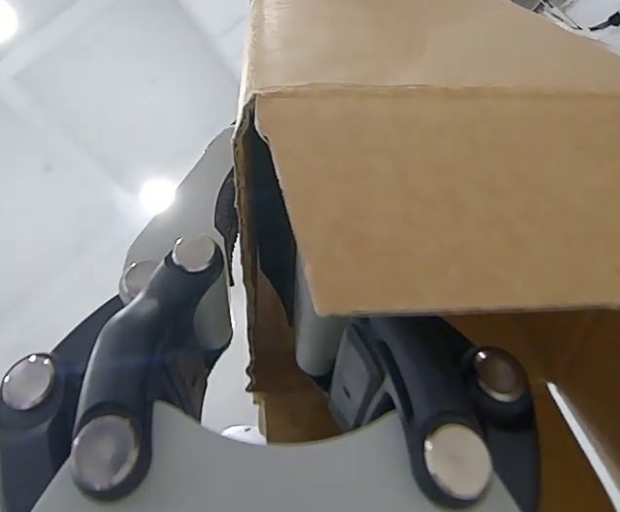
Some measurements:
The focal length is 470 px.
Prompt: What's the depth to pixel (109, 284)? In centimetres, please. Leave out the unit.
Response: 464.8

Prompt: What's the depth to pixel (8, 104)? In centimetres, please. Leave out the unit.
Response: 336.1

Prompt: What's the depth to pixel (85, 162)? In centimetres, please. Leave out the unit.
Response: 383.5

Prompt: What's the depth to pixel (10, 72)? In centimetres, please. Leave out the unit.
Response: 321.5

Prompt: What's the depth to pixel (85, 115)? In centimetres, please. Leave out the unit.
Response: 365.1

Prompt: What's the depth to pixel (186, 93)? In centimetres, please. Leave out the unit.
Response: 387.1

